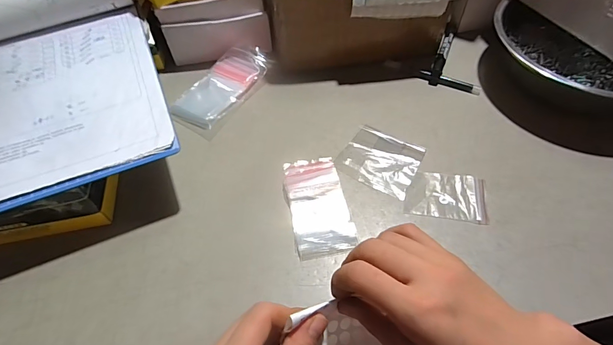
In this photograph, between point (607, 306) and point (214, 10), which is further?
point (214, 10)

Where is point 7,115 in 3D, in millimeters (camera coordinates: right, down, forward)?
(-323, -61, 379)

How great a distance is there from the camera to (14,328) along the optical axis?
33.0cm

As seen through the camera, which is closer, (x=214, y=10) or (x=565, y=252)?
(x=565, y=252)

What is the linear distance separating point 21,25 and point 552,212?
0.68 m

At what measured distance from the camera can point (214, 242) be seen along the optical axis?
37.0 cm

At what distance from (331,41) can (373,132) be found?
0.503ft

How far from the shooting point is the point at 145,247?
0.37 m

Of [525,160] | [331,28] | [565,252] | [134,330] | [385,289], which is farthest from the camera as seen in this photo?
[331,28]

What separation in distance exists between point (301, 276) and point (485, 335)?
176 millimetres

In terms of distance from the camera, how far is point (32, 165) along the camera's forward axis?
342mm

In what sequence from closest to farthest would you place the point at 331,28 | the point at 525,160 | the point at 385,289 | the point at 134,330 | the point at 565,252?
the point at 385,289 < the point at 134,330 < the point at 565,252 < the point at 525,160 < the point at 331,28

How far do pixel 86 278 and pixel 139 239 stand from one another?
61mm

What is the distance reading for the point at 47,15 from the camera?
45.0cm

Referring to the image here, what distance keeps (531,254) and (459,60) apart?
12.59 inches

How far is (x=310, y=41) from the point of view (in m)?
0.50

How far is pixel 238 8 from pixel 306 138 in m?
0.22

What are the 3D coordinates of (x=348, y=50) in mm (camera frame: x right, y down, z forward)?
(63, -180, 520)

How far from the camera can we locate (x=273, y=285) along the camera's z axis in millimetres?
344

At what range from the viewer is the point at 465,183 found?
403 mm

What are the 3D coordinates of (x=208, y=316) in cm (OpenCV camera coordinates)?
(-9.2, 13.5, 32.9)

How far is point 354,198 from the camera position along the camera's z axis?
39.7cm
